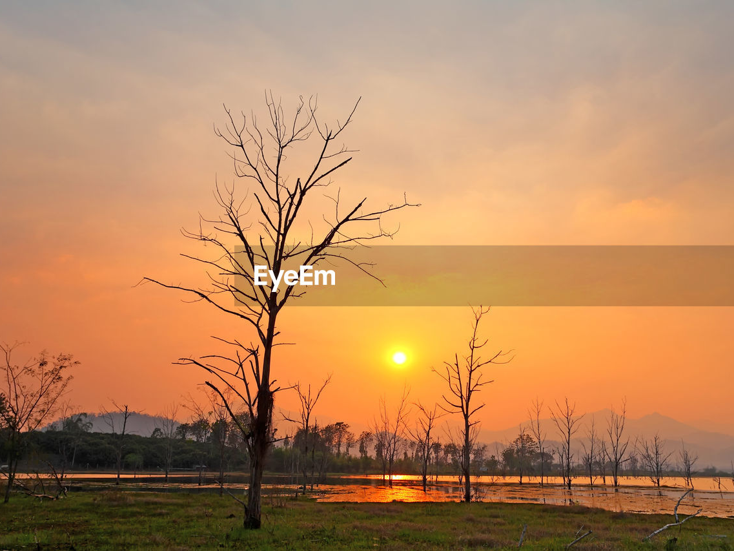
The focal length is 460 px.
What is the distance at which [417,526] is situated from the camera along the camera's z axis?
56.1 feet

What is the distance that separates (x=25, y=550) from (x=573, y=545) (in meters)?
14.2

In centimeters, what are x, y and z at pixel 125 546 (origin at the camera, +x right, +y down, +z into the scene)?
(-633, 709, 1180)

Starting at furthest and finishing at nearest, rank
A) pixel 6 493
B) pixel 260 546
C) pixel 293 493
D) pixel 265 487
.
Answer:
pixel 265 487, pixel 293 493, pixel 6 493, pixel 260 546

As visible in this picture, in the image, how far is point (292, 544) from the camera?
469 inches

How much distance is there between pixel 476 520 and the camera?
19.9 metres

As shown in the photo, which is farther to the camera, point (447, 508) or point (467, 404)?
point (467, 404)

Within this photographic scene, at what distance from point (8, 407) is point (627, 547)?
115 feet

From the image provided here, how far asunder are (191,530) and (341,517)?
725 centimetres

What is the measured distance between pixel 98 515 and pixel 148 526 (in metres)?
5.37

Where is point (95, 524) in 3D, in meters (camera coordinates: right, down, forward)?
(-9.87, 9.04, 16.34)

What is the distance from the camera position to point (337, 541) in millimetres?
13030

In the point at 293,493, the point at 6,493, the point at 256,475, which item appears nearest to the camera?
the point at 256,475

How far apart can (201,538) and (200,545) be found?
123 centimetres

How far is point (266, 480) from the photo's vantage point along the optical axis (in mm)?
69166

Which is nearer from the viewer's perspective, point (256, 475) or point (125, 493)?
point (256, 475)

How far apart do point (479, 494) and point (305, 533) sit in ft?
127

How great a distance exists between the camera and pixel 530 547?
12.7 metres

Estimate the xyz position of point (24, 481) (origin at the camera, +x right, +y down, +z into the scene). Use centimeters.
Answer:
(-2414, 1456, 3166)

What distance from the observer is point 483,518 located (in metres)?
20.7

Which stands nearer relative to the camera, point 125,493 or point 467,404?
point 125,493

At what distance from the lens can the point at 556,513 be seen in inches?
982

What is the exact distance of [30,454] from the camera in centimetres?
3080
